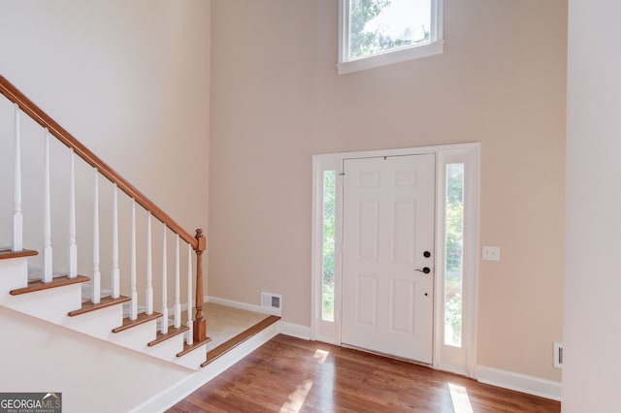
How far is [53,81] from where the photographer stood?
2469 mm

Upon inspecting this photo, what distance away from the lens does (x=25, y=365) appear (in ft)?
4.93

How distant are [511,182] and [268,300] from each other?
290cm

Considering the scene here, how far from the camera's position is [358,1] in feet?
10.2

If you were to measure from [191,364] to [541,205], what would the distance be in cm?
322

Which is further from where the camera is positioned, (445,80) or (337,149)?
(337,149)

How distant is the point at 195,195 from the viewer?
3814 millimetres

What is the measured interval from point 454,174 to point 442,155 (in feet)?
0.71

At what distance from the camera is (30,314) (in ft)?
4.77

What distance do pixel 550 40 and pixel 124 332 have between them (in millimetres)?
3908

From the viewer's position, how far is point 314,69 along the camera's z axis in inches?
128

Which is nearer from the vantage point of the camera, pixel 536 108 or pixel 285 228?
pixel 536 108

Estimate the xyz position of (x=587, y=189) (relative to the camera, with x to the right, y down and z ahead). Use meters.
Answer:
(0.94, -0.06, 0.96)

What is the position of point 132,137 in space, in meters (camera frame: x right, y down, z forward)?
(-1.96, -0.76, 3.08)

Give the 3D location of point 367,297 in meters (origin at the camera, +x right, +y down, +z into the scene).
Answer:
(0.61, 0.98, 3.03)

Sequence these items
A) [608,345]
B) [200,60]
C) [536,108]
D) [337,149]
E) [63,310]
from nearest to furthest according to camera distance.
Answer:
[608,345] → [63,310] → [536,108] → [337,149] → [200,60]

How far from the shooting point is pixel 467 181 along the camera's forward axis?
8.60 ft

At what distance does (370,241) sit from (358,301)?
26.8 inches

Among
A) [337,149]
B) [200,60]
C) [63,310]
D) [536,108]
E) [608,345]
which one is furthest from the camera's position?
[200,60]

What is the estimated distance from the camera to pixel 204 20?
12.7ft

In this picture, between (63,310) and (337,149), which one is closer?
(63,310)

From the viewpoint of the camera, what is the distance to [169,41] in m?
3.46

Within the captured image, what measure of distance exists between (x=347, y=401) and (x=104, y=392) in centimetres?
174
